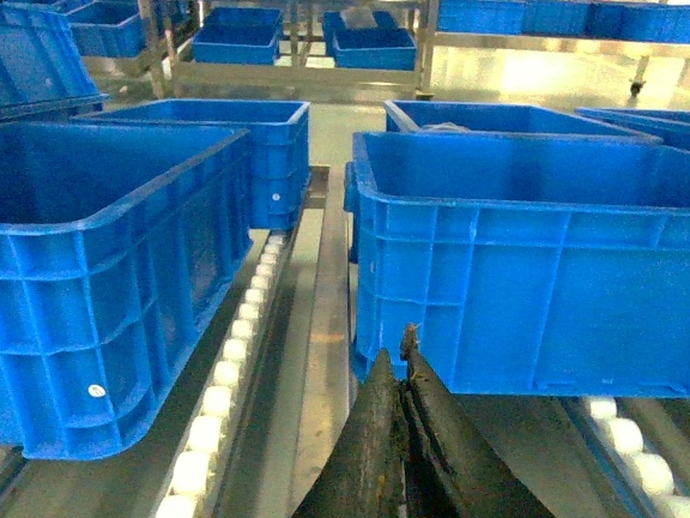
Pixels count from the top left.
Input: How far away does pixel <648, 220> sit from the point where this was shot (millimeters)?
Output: About 317 mm
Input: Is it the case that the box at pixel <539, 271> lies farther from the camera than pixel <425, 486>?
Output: Yes
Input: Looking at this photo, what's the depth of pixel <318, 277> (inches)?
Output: About 22.7 in
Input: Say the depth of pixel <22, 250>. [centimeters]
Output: About 26.4 cm
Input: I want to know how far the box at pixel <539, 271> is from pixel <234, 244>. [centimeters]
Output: About 36.7 cm
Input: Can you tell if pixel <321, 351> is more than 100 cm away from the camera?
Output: No
